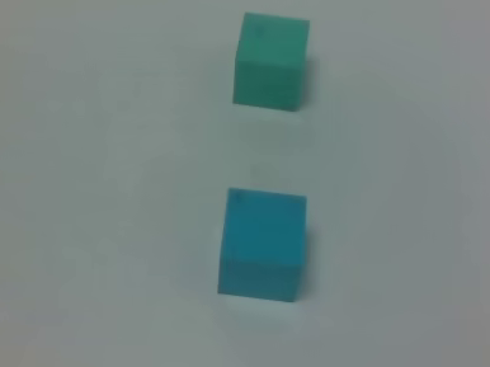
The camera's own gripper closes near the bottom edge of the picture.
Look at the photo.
How much do the fingers need to go left or right to get in line with the blue cube at [264, 229]? Answer in a sentence.
The sideways correction needed to align the end effector with the blue cube at [264, 229] is 1.5 in right.
The teal-green cube at [272, 48] is on the left or the right of the end effector? Answer in a sentence.
With respect to the fingers, the teal-green cube at [272, 48] is located on the right.
Camera distance of the blue cube at [264, 229]? Answer in a sentence.
The blue cube at [264, 229] lies at roughly 15.3 in from the camera.
find the forward offset of the teal-green cube at [272, 48] from the fingertips along the approach axis
Answer in a sentence.
The along-axis distance from the fingertips to the teal-green cube at [272, 48] works out to 14.2 in.
